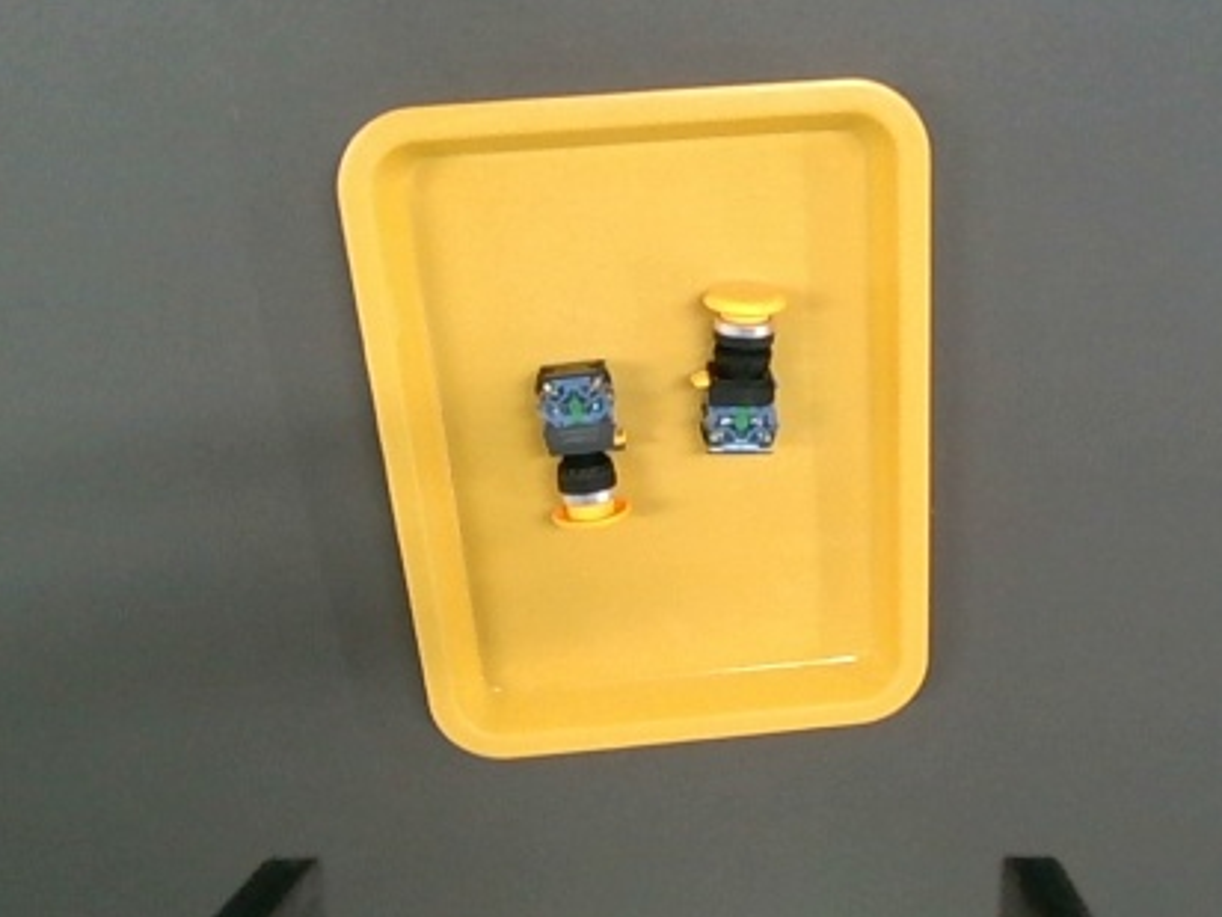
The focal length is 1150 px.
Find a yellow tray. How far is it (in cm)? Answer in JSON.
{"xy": [526, 235], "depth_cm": 54.6}
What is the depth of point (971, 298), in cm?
57.5
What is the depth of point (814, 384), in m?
0.58
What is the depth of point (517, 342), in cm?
56.4
